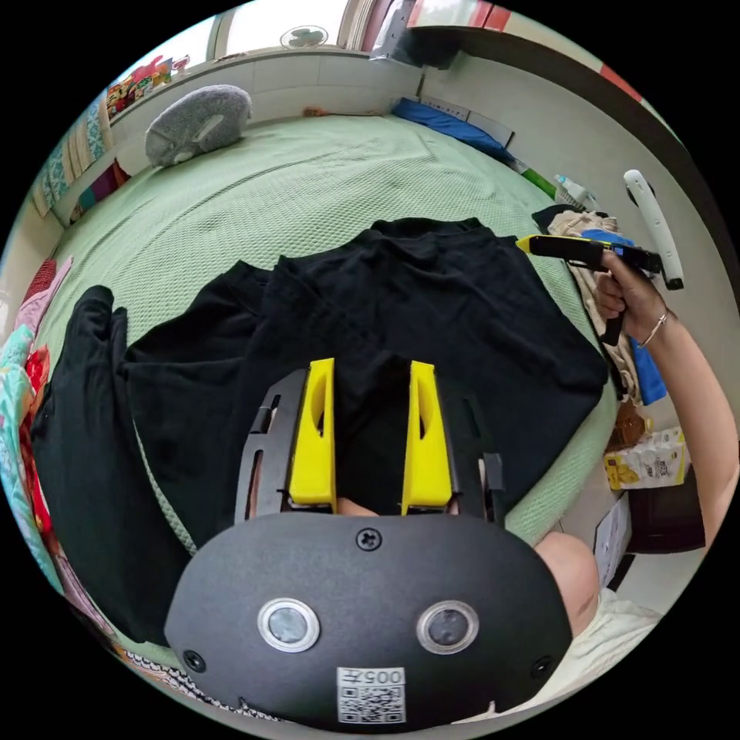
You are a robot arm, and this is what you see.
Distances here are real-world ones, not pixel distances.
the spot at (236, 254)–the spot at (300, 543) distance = 254 millimeters
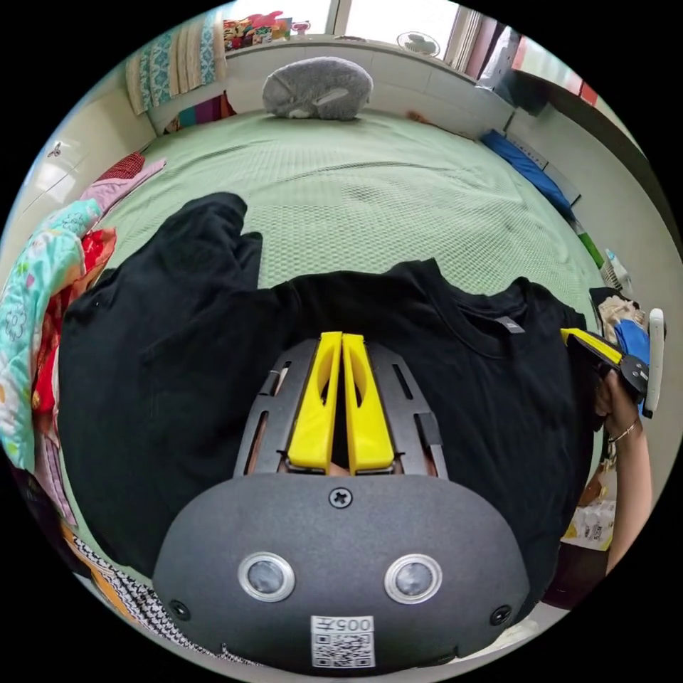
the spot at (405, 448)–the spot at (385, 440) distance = 9 millimeters
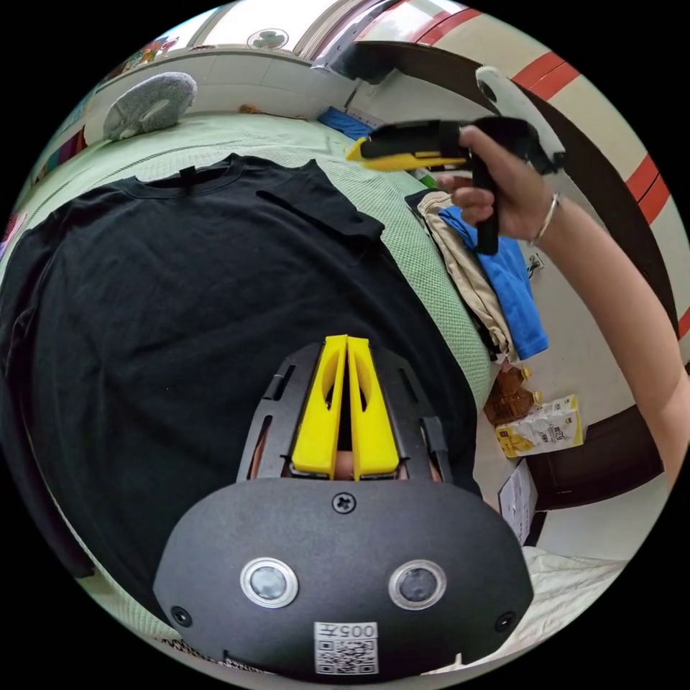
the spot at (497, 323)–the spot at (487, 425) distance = 1239 millimeters
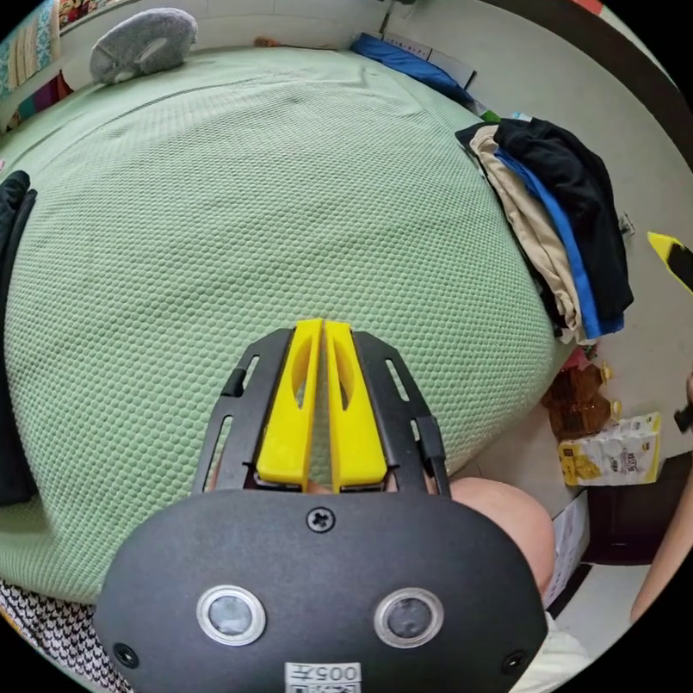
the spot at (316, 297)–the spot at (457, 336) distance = 137 millimeters
